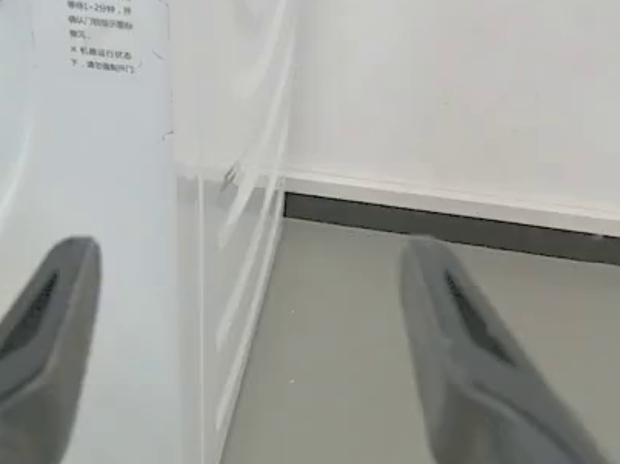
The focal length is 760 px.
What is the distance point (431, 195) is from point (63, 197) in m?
0.63

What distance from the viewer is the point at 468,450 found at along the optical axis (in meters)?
0.09

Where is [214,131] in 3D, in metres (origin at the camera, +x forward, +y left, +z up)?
(0.439, 0.056, 0.059)

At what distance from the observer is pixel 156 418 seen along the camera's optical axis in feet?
1.55

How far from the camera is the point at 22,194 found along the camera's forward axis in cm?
37.8

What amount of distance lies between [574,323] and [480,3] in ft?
1.22

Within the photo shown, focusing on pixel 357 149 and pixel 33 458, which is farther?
pixel 357 149

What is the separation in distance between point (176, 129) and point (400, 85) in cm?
56.6

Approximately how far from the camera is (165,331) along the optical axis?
42.3 cm

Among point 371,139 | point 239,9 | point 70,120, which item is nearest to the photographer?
point 70,120

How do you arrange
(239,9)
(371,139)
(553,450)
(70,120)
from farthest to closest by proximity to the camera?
(371,139) → (239,9) → (70,120) → (553,450)

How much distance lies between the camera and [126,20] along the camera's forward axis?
0.32m

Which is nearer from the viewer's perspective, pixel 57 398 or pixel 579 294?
pixel 57 398

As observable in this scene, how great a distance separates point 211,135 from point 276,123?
322 mm

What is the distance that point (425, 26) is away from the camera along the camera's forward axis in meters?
0.83

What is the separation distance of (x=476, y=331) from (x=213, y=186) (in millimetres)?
380

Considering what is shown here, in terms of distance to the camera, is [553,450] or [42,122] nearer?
[553,450]

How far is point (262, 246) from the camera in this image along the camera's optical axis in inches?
30.81

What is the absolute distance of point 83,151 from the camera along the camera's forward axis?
1.173 feet

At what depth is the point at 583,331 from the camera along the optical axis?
0.88 m

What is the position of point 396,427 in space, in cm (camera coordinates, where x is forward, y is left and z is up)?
(75.0, -8.2, -19.0)

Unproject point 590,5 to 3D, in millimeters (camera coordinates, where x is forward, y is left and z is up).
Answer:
(801, -285, 234)

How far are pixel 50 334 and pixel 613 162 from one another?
0.89 meters
